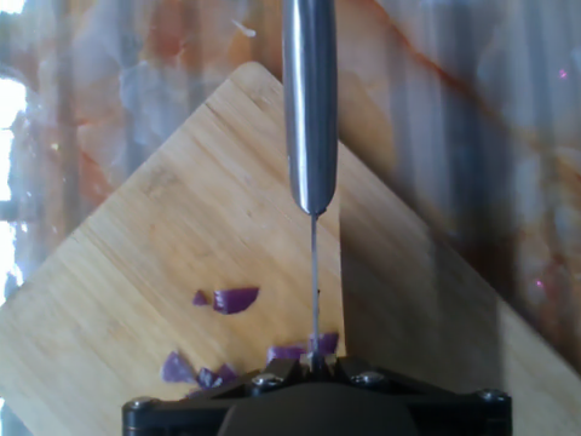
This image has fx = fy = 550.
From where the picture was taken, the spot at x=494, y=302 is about 0.287 metres away.
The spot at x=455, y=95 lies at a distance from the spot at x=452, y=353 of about 0.146 metres.
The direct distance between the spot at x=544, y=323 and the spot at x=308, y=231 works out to 0.141 metres.
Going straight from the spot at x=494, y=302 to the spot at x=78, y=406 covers 0.235 metres.
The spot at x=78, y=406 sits 0.313 metres from the camera.
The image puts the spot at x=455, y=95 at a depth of 0.312 metres.
